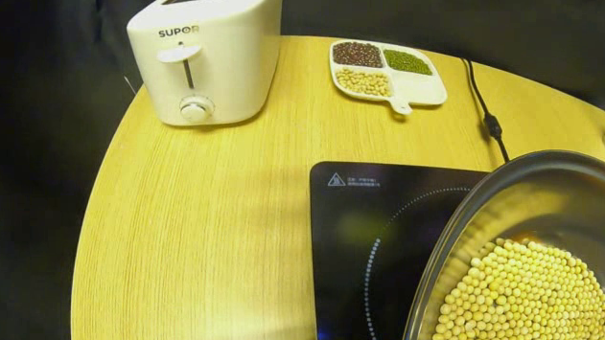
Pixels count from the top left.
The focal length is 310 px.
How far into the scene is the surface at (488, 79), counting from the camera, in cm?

39.8

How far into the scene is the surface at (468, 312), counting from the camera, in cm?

14.2

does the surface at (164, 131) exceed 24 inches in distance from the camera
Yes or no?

no

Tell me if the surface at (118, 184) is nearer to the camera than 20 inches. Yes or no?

yes

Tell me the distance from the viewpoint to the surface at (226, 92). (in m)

0.268

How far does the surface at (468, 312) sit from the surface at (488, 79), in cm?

41.1

